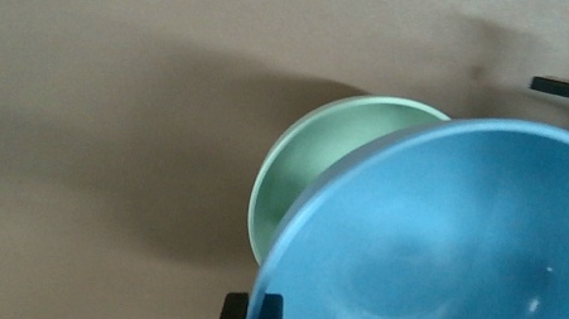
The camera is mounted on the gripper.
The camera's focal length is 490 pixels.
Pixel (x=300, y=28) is 0.0 inches above the table.
